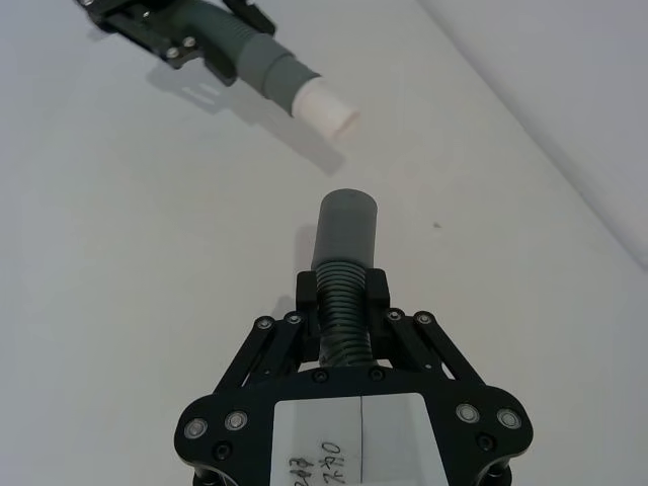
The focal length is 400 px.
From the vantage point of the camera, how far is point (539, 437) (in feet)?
0.674

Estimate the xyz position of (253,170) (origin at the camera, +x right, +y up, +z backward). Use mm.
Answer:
(-48, 48, -264)

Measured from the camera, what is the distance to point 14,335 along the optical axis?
198 mm

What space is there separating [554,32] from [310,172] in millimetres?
241

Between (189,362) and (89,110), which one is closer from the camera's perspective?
(189,362)

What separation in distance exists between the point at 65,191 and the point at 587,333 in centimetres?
32.8

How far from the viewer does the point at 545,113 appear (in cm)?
33.8

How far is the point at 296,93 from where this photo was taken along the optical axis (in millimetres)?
197

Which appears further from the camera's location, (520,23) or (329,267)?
(520,23)

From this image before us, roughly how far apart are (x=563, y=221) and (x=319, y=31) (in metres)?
0.252

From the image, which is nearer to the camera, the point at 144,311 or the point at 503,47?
the point at 144,311

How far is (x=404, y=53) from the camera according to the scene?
1.141 ft

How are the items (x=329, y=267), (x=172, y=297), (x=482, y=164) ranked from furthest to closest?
(x=482, y=164), (x=172, y=297), (x=329, y=267)

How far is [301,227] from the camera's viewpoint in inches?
9.75

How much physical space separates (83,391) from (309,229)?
14.5cm

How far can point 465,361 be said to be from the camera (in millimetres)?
132

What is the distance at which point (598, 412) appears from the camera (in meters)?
0.216

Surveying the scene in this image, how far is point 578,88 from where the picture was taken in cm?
32.3

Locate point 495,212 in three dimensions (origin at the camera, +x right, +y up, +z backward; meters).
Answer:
(0.118, 0.021, -0.275)

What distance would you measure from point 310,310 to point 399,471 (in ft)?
0.250

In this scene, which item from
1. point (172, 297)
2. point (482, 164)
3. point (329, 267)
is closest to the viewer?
point (329, 267)

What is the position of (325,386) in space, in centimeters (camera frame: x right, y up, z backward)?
(0.0, -4.0, -11.1)

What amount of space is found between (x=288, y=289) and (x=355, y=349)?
84 millimetres
